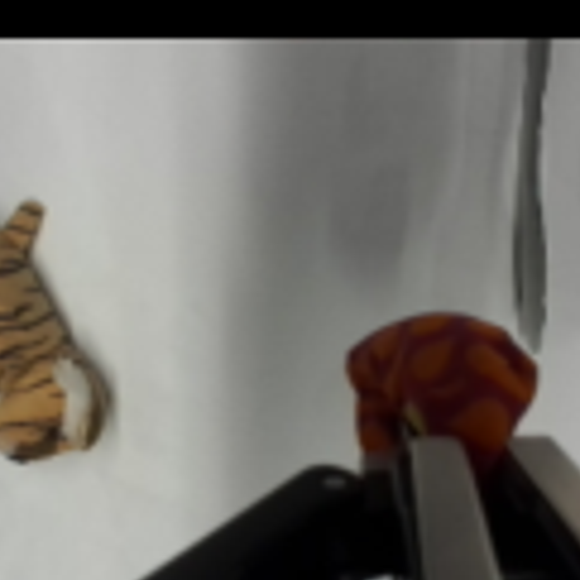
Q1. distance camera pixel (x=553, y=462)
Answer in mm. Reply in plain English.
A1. I'd say 102 millimeters.

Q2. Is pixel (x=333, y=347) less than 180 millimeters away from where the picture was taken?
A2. Nope.

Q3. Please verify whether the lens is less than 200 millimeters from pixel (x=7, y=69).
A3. Nope.

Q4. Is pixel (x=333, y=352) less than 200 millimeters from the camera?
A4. Nope.

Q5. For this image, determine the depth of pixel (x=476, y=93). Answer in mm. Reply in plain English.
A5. The depth is 320 millimeters.

